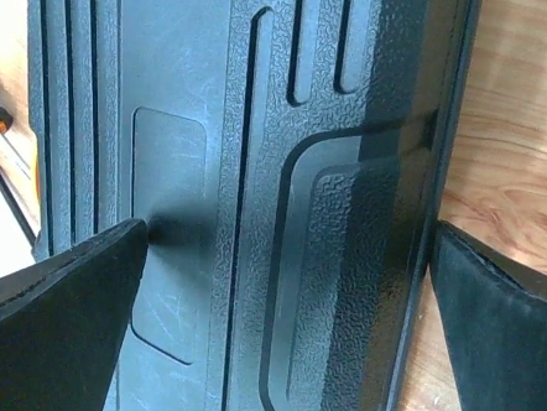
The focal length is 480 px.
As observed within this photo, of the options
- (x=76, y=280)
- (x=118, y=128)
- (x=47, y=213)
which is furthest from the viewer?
(x=47, y=213)

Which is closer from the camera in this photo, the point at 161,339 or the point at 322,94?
the point at 322,94

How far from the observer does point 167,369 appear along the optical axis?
0.168 m

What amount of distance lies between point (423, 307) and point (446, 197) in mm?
44

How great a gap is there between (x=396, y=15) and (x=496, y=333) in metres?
0.068

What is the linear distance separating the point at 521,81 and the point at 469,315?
3.06 inches

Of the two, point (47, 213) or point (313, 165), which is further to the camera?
point (47, 213)

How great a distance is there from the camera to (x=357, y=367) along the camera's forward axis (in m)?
0.132

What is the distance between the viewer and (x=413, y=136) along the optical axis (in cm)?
11.3

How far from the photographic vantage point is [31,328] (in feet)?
0.299

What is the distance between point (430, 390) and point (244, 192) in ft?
0.384

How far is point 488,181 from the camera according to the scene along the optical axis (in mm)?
155

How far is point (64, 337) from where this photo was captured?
0.104 m

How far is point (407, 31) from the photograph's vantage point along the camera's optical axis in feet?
0.322

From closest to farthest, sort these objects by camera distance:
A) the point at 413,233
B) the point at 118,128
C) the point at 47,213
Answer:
1. the point at 413,233
2. the point at 118,128
3. the point at 47,213

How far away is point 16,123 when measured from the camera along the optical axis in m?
0.300

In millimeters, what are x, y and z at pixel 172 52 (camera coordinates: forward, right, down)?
(130, -27, -42)

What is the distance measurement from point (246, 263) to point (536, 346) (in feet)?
0.252

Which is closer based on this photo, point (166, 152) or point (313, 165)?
point (313, 165)

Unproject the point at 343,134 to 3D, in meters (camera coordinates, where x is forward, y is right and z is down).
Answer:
(0.109, 0.016, -0.016)

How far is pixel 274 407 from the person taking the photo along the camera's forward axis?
0.481 feet

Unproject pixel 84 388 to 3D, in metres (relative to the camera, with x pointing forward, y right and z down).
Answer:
(0.114, -0.042, 0.041)
